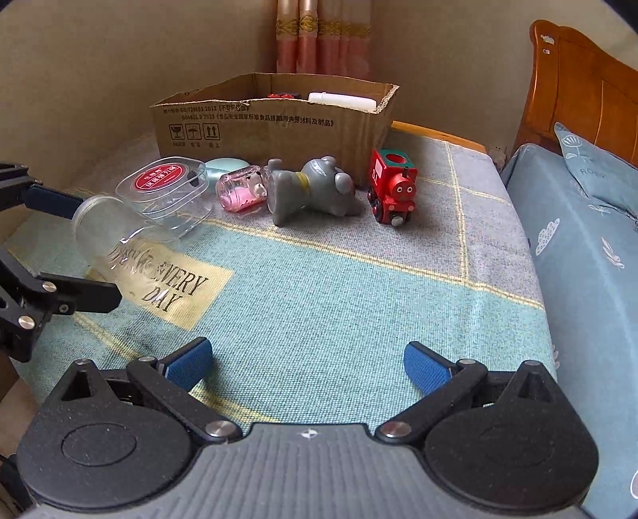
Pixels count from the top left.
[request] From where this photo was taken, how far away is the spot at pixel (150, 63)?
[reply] About 0.366 m from the camera.
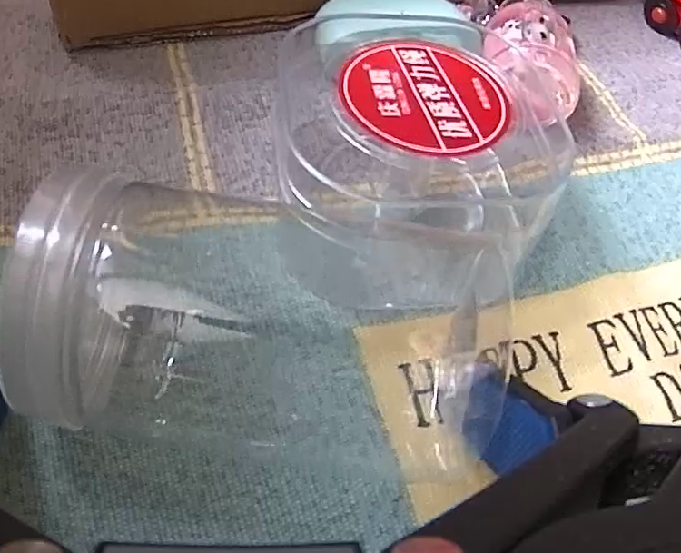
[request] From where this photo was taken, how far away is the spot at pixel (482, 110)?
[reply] About 0.163 m from the camera.
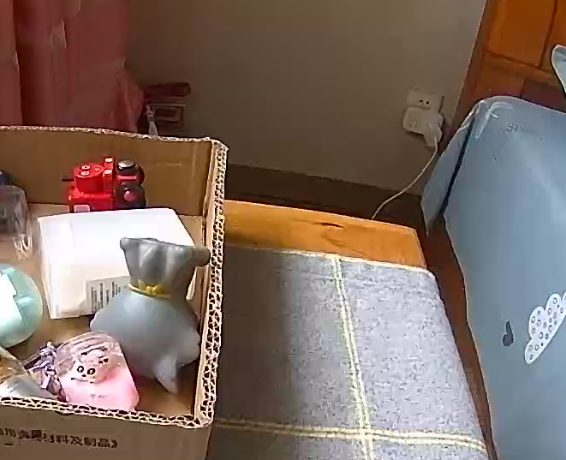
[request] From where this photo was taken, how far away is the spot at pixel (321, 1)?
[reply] About 1.342 m from the camera.
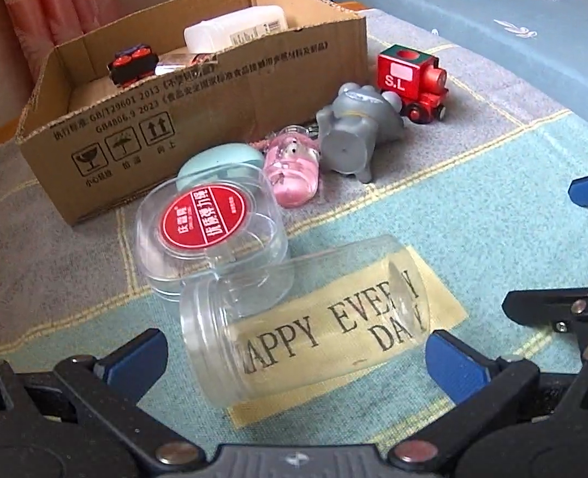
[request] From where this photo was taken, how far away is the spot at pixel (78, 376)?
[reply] About 0.085 m from the camera.
